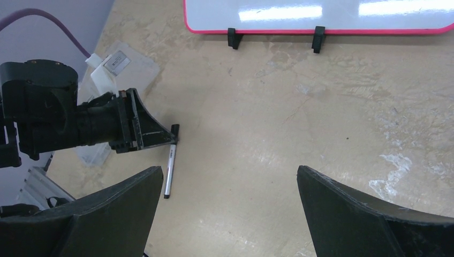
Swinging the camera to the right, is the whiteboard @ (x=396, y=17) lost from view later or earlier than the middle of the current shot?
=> Later
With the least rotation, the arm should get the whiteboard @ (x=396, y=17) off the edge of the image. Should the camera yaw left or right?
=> Left
